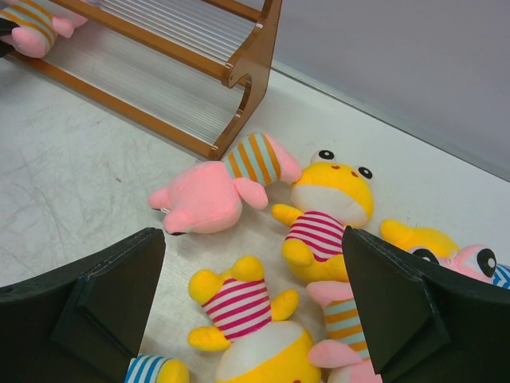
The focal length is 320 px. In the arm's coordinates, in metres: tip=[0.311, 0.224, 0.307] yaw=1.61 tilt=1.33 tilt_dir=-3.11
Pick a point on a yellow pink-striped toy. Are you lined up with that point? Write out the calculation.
Yellow pink-striped toy: pixel (268, 346)
Spot straight below the gripper: (238, 299)
Offset right in the image ≈ 0.033 m
Offset up in the image ≈ -0.049 m
Image right, in the arm's axes = (cos(yaw), sin(yaw)) = (cos(1.61), sin(1.61)) = (-0.039, 0.999)
Image up, in the arm's axes = (-sin(yaw), cos(yaw)) = (-0.999, -0.039)
Move = offset right · image right + offset up · image up = 0.033 · (-0.039, 0.999) + (-0.049) · (-0.999, -0.039) = (0.048, 0.035) m
Target = tip + move = (0.311, 0.224) + (0.048, 0.035) = (0.359, 0.259) m
Distance to move = √(0.048² + 0.035²) = 0.059 m
Lined up (within 0.02 m)? 0.059 ≥ 0.02, so no
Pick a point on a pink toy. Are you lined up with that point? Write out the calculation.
Pink toy: pixel (202, 199)
Spot straight below the gripper: (238, 299)
Offset right in the image ≈ -0.048 m
Offset up in the image ≈ 0.118 m
Image right, in the arm's axes = (cos(yaw), sin(yaw)) = (cos(1.61), sin(1.61)) = (-0.039, 0.999)
Image up, in the arm's axes = (-sin(yaw), cos(yaw)) = (-0.999, -0.039)
Move = offset right · image right + offset up · image up = -0.048 · (-0.039, 0.999) + 0.118 · (-0.999, -0.039) = (-0.116, -0.053) m
Target = tip + move = (0.311, 0.224) + (-0.116, -0.053) = (0.195, 0.171) m
Distance to move = √((-0.116)² + (-0.053)²) = 0.128 m
Lined up (within 0.02 m)? 0.128 ≥ 0.02, so no
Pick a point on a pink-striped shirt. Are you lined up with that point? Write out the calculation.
Pink-striped shirt: pixel (315, 227)
Spot straight below the gripper: (238, 299)
Offset right in the image ≈ 0.100 m
Offset up in the image ≈ 0.092 m
Image right, in the arm's axes = (cos(yaw), sin(yaw)) = (cos(1.61), sin(1.61)) = (-0.039, 0.999)
Image up, in the arm's axes = (-sin(yaw), cos(yaw)) = (-0.999, -0.039)
Move = offset right · image right + offset up · image up = 0.100 · (-0.039, 0.999) + 0.092 · (-0.999, -0.039) = (-0.096, 0.096) m
Target = tip + move = (0.311, 0.224) + (-0.096, 0.096) = (0.215, 0.320) m
Distance to move = √((-0.096)² + 0.096²) = 0.136 m
Lined up (within 0.02 m)? 0.136 ≥ 0.02, so no
